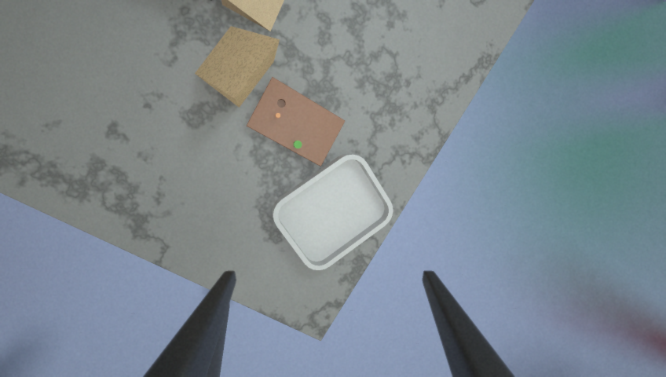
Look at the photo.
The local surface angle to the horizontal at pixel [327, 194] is 0°.
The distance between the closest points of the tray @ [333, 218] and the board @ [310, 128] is 4 mm.
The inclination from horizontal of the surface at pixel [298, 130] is 0°.
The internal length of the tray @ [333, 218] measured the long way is 132 mm.
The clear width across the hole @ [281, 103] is 10 mm.
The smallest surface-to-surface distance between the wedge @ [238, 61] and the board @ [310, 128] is 10 mm.
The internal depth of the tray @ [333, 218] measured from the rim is 16 mm.
